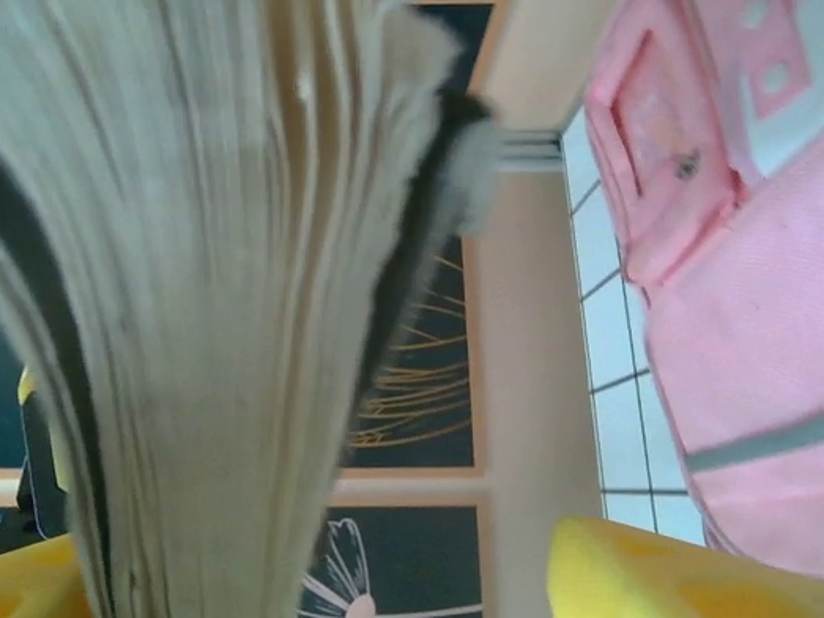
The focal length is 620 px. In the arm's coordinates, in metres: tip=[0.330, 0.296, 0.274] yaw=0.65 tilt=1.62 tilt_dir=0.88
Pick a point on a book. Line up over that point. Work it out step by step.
Book: at (200, 166)
Where the gripper would land: right of the picture
Error right in the picture ~ 0.007 m, ignoring height (the point only appears left of the landing spot because of the viewpoint)
Error up in the picture ~ -0.058 m
Picture right, in the arm's axes = (cos(yaw), sin(yaw)) = (cos(0.65), sin(0.65)) = (0.796, 0.605)
Picture up, in the arm's axes = (-sin(yaw), cos(yaw)) = (-0.605, 0.796)
Move = error right * picture right + error up * picture up = 0.007 * (0.796, 0.605) + (-0.058) * (-0.605, 0.796) = (0.041, -0.042) m
Target = tip + move = (0.330, 0.296) + (0.041, -0.042) = (0.371, 0.254) m
Distance to move = sqrt(0.041**2 + (-0.042)**2) = 0.059 m
Lined up before the move (within 0.02 m)? 0.059 >= 0.02, so no
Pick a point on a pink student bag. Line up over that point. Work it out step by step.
Pink student bag: at (712, 93)
Where the gripper would land: right of the picture
Error right in the picture ~ 0.252 m, ignoring height (the point only appears left of the landing spot because of the viewpoint)
Error up in the picture ~ 0.023 m
Picture right, in the arm's axes = (cos(yaw), sin(yaw)) = (cos(0.65), sin(0.65)) = (0.796, 0.605)
Picture up, in the arm's axes = (-sin(yaw), cos(yaw)) = (-0.605, 0.796)
Move = error right * picture right + error up * picture up = 0.252 * (0.796, 0.605) + 0.023 * (-0.605, 0.796) = (0.187, 0.171) m
Target = tip + move = (0.330, 0.296) + (0.187, 0.171) = (0.517, 0.467) m
Distance to move = sqrt(0.187**2 + 0.171**2) = 0.253 m
Lined up before the move (within 0.02 m)? 0.253 >= 0.02, so no
